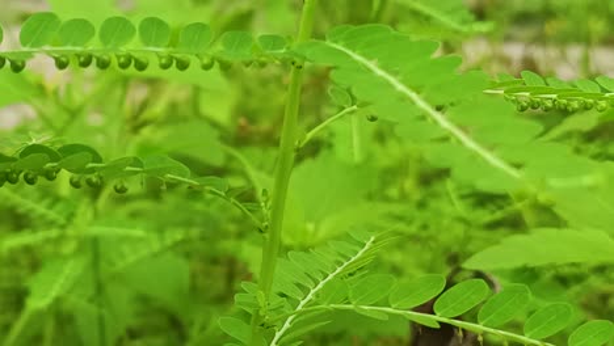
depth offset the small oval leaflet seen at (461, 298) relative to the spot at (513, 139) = 1.4 in
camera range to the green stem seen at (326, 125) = 9.5 in
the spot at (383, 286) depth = 9.2 in
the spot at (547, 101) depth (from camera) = 8.9 in
